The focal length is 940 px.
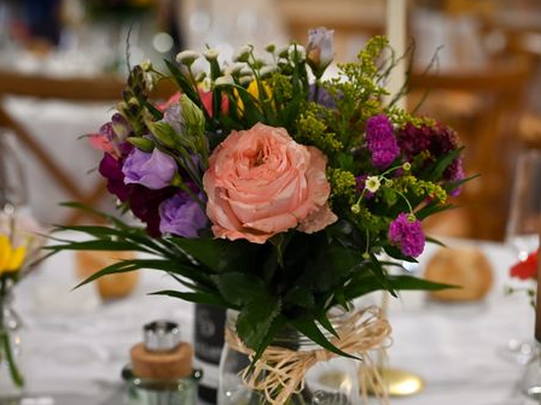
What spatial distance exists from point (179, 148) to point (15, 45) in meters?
3.53

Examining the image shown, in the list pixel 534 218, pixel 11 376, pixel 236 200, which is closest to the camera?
pixel 236 200

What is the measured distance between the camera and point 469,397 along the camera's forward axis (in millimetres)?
1067

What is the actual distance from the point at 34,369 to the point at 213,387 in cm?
24

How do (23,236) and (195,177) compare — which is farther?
(23,236)

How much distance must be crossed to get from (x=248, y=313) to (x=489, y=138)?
2.02 meters

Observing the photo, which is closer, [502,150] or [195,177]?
[195,177]

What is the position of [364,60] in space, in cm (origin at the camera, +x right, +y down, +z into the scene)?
(7, -11, 72)

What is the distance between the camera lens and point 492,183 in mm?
2857

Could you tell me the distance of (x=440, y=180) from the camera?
2.49 ft

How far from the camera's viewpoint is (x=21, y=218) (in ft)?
3.80

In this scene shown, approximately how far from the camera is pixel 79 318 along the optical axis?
1.29 meters

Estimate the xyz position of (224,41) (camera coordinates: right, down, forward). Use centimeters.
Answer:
(-18, -62, 365)

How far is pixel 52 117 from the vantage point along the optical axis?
2.69 meters

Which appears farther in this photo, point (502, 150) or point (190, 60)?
point (502, 150)

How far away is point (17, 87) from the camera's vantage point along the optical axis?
2.20m

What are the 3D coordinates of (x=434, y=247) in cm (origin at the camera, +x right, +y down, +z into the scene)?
(28, 8, 164)

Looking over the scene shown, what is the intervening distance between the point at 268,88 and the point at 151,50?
2.61 m

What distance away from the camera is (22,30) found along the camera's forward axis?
4.50 m

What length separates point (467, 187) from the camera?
3177 mm

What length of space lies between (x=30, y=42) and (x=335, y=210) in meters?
4.09

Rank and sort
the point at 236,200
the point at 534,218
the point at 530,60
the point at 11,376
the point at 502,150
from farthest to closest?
the point at 530,60 > the point at 502,150 > the point at 534,218 > the point at 11,376 > the point at 236,200

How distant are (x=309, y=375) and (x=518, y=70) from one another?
1999mm
